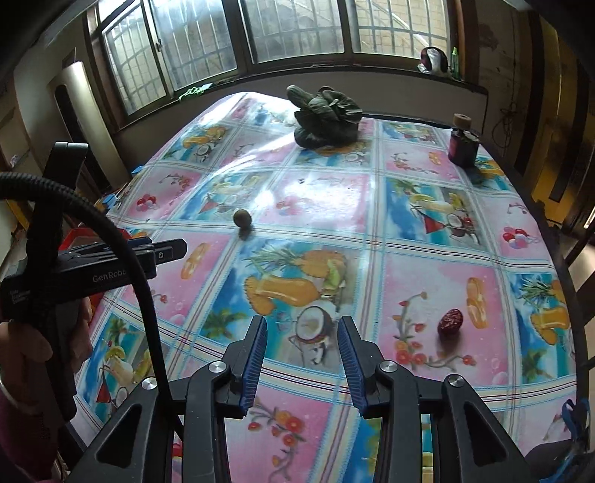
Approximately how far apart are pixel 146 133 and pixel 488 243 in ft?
6.715

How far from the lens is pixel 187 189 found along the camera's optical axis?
0.384 meters

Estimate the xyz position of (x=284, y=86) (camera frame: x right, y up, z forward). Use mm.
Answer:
(-74, 871, 1078)

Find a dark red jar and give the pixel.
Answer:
(462,143)

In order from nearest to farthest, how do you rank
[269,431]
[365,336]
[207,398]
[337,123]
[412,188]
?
[207,398]
[269,431]
[365,336]
[412,188]
[337,123]

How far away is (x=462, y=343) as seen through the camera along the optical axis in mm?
140

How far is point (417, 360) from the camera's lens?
14.2 centimetres

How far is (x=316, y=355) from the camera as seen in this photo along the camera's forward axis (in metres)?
0.161

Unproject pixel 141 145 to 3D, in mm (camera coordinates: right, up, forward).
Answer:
(-1280, 831, 1480)

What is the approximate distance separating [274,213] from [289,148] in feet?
0.665

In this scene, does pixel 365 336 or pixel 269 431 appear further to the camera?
pixel 365 336

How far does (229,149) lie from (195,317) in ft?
1.170

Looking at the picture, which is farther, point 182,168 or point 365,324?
point 182,168

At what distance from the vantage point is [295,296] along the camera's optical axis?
20.1 cm

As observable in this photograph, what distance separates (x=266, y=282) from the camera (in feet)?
0.710

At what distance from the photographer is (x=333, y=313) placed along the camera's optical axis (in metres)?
0.184

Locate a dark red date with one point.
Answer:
(449,320)

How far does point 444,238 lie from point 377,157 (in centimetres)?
19.9

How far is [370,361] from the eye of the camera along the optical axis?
0.252ft
